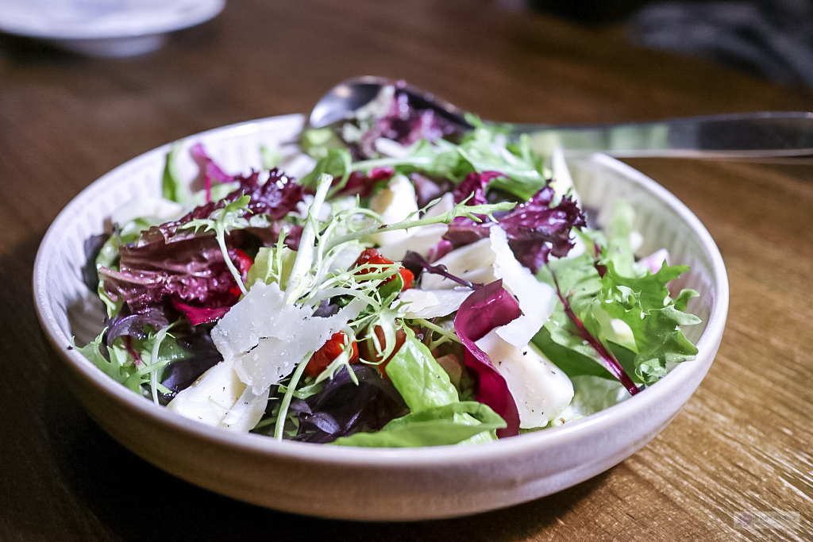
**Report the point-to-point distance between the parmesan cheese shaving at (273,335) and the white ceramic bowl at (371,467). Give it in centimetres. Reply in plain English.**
The vector from the parmesan cheese shaving at (273,335) to the white ceramic bowl at (371,467) has a length of 6.8 cm.

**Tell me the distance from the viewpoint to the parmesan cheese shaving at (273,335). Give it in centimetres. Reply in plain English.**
Relative to the camera, the parmesan cheese shaving at (273,335) sits at a depth of 27.4 cm.

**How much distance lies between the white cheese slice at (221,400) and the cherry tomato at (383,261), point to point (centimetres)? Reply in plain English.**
In the real scene, the white cheese slice at (221,400) and the cherry tomato at (383,261) are separated by 7.7 cm, point to point.

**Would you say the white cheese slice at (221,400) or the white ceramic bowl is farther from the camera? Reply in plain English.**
Seen from the camera, of the white cheese slice at (221,400) and the white ceramic bowl the further one is the white cheese slice.

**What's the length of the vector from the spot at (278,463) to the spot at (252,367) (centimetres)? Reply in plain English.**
The segment joining the spot at (278,463) and the spot at (252,367) has a length of 5.5 cm.

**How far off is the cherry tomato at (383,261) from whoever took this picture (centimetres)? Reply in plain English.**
By my estimate, the cherry tomato at (383,261) is 31.2 cm from the camera.

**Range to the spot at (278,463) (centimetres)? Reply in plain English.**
The estimated depth of the spot at (278,463) from the camera is 22.4 cm.

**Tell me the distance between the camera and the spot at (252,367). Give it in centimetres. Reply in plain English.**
By my estimate, the spot at (252,367) is 27.4 cm from the camera.

